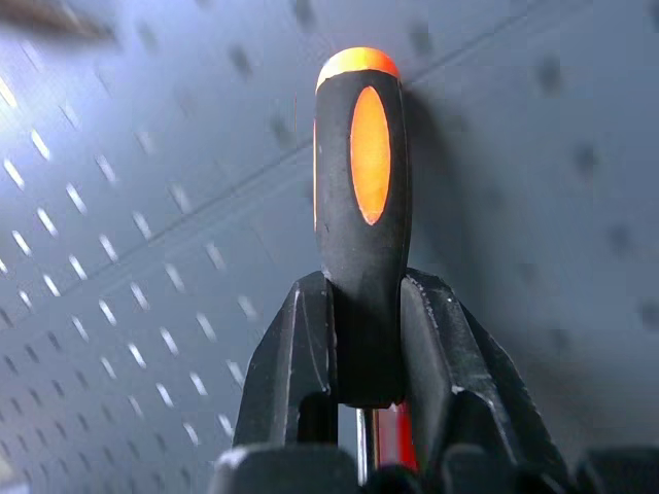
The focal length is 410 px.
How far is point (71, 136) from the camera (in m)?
0.147
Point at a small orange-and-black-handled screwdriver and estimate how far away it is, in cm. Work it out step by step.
Pixel: (362, 180)
Endpoints: (362, 47), (362, 407)
Apparent span = 407 - 47 = 360 px
True span ~ 7.9 cm
Depth = focal length * true span / apparent span = 410 * 7.9 / 360 = 9.0 cm
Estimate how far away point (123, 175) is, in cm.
14.6
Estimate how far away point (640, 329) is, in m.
0.110
